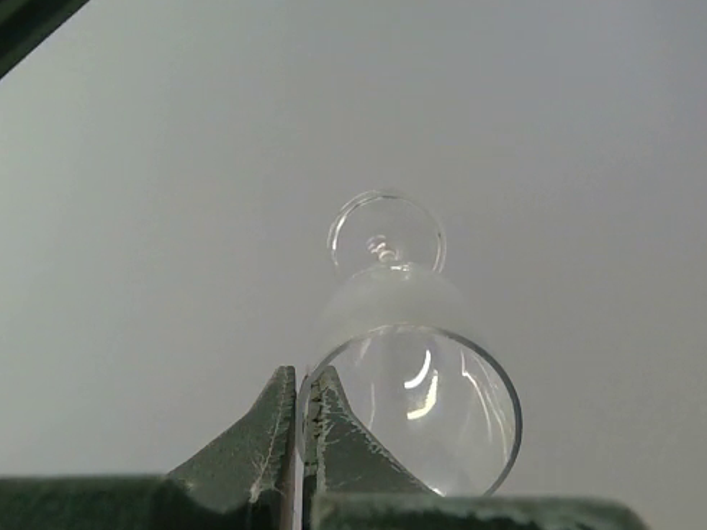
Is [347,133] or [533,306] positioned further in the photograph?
[347,133]

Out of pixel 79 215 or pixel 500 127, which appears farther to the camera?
pixel 500 127

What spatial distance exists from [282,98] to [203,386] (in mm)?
354

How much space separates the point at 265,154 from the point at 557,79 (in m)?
0.38

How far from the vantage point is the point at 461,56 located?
0.72 metres

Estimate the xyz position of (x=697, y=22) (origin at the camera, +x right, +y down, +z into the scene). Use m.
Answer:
(0.453, -0.319, 0.757)

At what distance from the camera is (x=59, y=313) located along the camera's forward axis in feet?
1.89

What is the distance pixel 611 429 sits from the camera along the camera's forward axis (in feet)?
1.77

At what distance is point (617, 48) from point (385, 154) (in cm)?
34.4

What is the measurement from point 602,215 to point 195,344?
18.54 inches

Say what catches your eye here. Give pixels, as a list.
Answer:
- wine glass (425, 406)

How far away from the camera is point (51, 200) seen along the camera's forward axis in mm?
624

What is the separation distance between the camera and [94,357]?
55.9 cm

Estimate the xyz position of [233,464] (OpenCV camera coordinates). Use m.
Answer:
(-0.018, 0.030, 0.083)

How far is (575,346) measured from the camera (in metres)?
0.58

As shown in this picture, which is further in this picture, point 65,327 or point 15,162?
point 15,162

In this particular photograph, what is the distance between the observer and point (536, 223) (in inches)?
24.92

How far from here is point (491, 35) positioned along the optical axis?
0.73 metres
